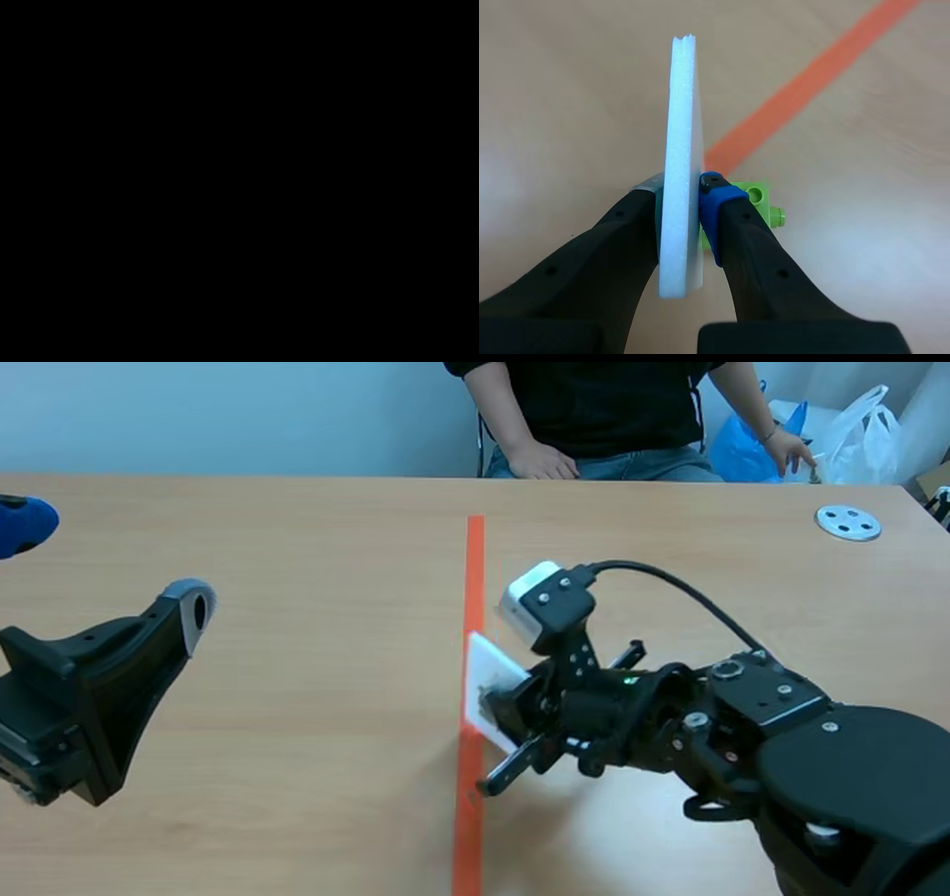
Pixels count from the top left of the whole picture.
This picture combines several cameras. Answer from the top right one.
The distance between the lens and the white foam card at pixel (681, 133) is 91 millimeters.
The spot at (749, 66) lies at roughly 228 millimeters from the camera.
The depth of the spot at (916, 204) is 186 millimeters.
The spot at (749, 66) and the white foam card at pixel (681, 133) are 159 millimeters apart.
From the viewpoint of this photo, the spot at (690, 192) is 92 millimeters away.
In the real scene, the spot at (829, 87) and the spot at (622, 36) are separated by 172 millimeters, point to point.
